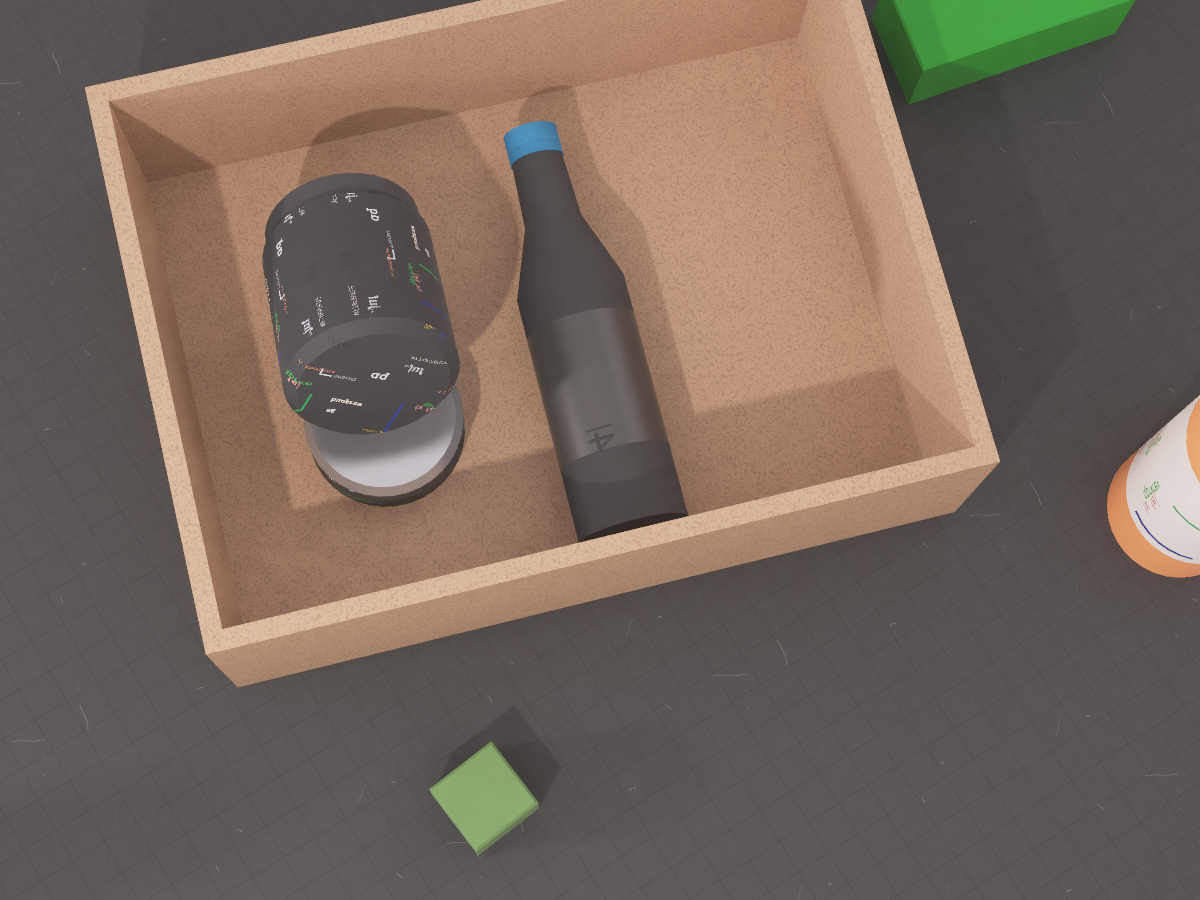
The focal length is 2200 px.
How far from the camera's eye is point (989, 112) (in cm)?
126.4

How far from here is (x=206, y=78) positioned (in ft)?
3.69

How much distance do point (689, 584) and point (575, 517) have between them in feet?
0.26

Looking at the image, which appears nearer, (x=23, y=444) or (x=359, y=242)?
(x=359, y=242)

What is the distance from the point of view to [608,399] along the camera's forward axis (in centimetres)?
115.1

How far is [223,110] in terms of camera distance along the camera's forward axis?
3.830ft

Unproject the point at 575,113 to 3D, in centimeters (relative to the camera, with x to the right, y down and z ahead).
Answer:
(-1.4, -19.2, 125.3)

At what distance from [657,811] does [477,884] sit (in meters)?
0.10

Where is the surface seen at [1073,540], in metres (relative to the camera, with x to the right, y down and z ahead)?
(0.259, 0.050, 1.206)

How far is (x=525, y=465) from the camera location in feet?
3.95

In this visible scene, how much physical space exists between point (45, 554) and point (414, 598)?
0.793ft

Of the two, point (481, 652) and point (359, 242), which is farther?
point (481, 652)

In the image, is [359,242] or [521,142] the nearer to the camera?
[359,242]

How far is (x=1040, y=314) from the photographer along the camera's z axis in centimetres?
123.6

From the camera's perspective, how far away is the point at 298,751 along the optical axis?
45.90 inches

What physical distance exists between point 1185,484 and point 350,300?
1.376 ft

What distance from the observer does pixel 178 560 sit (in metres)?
1.19

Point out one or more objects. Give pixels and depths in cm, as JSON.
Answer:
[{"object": "bottle", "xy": [587, 354], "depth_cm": 115.7}, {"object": "jar", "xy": [357, 305], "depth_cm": 108.0}]
